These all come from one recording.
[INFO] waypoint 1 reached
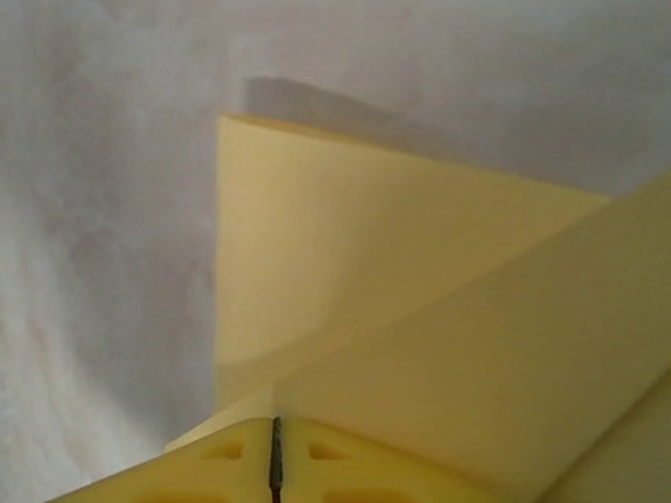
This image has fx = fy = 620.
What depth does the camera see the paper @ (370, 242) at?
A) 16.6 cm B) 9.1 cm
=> B
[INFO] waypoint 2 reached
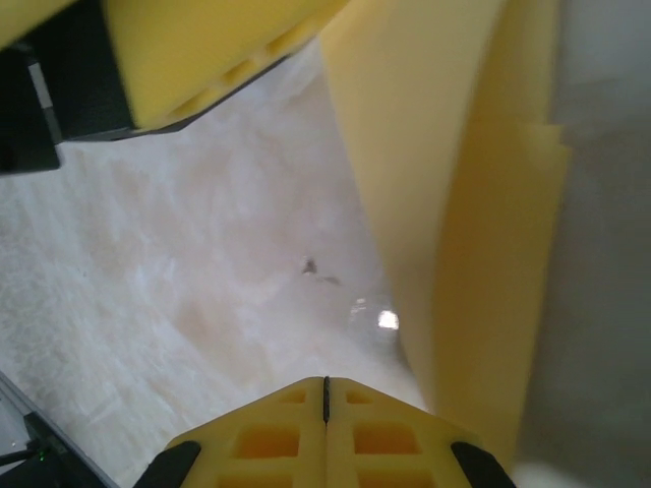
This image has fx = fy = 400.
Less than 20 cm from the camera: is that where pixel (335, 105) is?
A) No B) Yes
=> B
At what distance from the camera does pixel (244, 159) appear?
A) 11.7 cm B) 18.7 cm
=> A
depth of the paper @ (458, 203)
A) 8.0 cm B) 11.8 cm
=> A
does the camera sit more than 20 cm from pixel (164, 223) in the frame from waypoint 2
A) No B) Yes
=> A
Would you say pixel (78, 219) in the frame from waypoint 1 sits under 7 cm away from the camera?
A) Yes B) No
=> B
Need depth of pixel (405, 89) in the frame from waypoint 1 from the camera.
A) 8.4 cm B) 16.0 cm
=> A
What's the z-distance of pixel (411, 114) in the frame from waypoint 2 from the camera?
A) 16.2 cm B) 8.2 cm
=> B
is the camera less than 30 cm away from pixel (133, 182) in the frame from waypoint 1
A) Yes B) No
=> A
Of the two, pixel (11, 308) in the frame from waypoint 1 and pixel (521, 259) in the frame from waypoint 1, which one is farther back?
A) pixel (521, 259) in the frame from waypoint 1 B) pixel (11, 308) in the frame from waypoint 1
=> B
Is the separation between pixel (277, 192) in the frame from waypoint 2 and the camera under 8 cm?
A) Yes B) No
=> B
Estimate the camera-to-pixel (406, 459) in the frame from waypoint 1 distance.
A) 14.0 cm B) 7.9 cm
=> B
